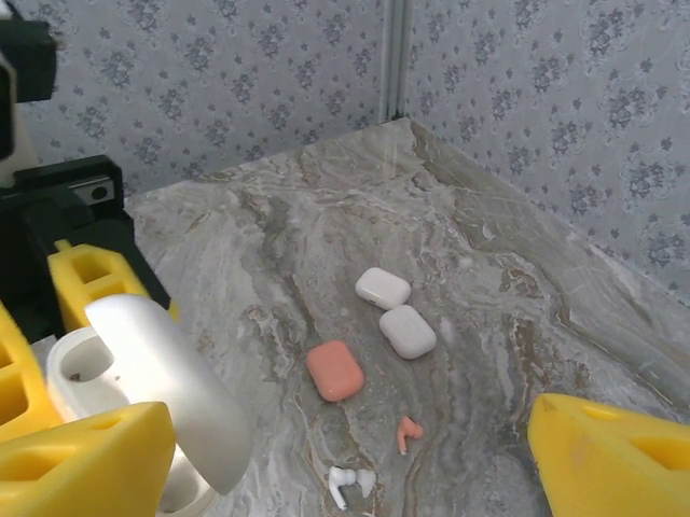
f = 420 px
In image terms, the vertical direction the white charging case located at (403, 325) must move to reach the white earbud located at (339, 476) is down.
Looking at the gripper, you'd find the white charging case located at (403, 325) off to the right in this shot.
